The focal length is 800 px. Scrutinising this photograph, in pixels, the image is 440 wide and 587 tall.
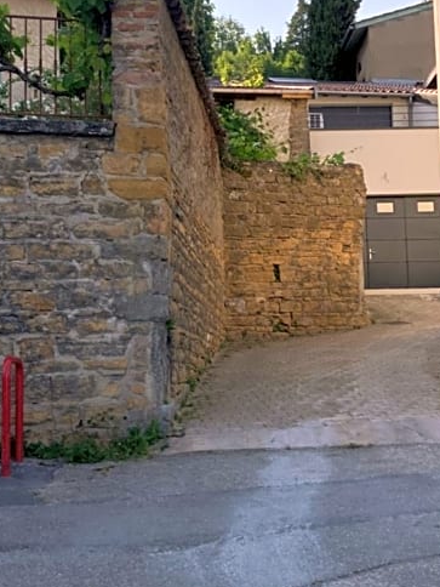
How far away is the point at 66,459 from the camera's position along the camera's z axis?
19.4 ft

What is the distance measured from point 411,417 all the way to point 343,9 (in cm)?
2784

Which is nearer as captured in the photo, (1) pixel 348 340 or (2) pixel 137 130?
(2) pixel 137 130

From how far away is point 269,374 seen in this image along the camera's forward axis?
907 centimetres

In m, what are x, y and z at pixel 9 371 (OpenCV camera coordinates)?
(-1.45, 0.53, 5.68)

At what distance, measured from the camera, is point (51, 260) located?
20.2ft

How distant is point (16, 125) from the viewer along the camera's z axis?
6161 millimetres

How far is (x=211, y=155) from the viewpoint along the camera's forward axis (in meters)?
11.1

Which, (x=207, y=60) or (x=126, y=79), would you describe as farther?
(x=207, y=60)

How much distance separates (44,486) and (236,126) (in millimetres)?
10107

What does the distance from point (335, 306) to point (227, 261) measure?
6.28 ft

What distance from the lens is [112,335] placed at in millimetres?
6140

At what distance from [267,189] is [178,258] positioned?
579 centimetres

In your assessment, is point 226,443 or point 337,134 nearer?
point 226,443

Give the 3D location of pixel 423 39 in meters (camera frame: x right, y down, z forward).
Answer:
(6.50, -8.11, 24.97)

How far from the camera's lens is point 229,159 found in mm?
12713

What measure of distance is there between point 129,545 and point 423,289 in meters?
14.6

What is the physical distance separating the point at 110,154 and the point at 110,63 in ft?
2.60

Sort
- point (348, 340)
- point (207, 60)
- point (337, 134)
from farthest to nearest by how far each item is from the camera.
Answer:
point (207, 60) > point (337, 134) > point (348, 340)

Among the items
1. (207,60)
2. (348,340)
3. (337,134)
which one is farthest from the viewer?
(207,60)

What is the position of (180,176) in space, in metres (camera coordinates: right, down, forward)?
(-0.37, -1.10, 7.52)

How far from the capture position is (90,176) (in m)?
6.22

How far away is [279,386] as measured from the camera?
27.3 ft
